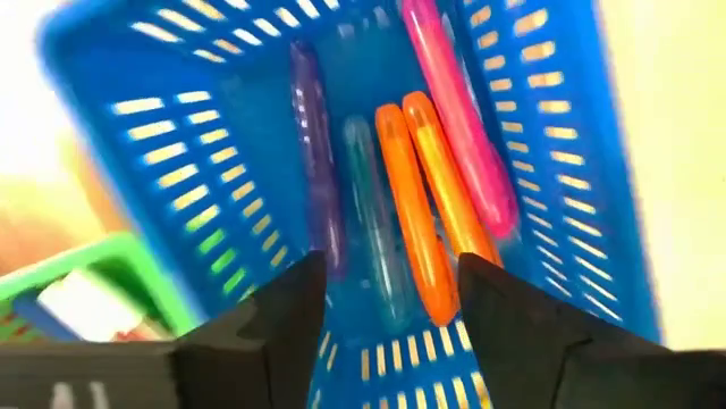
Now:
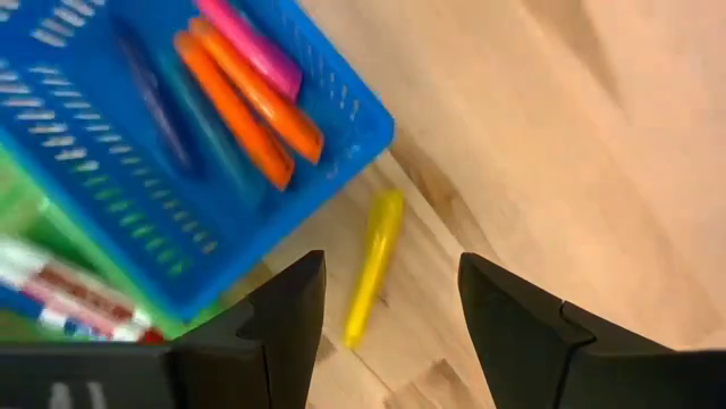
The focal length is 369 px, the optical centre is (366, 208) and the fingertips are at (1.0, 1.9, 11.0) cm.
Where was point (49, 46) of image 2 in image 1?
[211, 62]
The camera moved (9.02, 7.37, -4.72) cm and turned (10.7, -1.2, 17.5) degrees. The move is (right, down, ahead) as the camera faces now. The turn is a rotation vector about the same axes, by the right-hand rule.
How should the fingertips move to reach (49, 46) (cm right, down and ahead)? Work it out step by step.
In image 1: (211, 62)
Lens distortion: small
Without the rotation = (211, 62) rotated by (-10.7, 1.2, -17.5) degrees = (201, 185)
Disparity in x = 201 − 49 = 152 px
Pixels from centre = 201 − 366 = -165 px
Depth = (focal length × move right − pixels from centre × move ahead) / disparity = (369 × 9.02 − (-165) × (-4.72)) / 152 = (3328.38 − 778.8) / 152 = 2549.58 / 152 = 16.8 cm
Right of the camera ≈ -14.6 cm
Down from the camera ≈ -7.5 cm
Offset = (right, down, depth) − fingertips = (-14.6, -7.5, 16.8) − (1.0, 1.9, 11.0) = (-15.6, -9.4, 5.8) cm
Between the fingers? no
